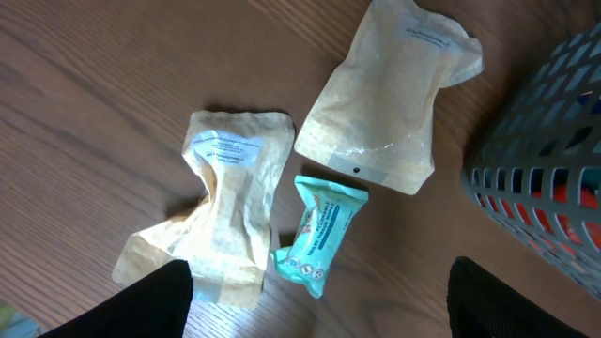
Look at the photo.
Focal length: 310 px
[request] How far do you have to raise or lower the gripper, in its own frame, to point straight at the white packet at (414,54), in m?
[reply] Up by 0.040 m
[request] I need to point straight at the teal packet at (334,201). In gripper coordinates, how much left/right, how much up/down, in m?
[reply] Right by 0.034 m, down by 0.101 m
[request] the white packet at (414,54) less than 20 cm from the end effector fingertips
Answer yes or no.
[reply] No
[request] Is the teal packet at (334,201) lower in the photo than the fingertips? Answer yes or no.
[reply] No
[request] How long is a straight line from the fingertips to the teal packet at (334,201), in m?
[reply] 0.233 m
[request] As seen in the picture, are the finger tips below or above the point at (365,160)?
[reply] Below
